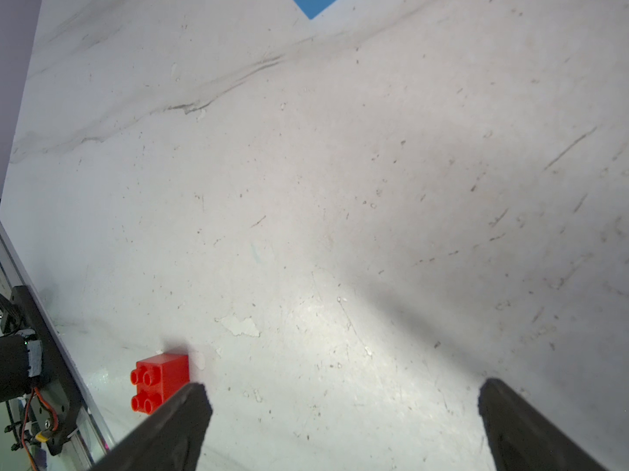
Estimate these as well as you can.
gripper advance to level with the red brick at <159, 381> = 0.07 m
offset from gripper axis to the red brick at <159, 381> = left: 0.12 m and down: 0.08 m
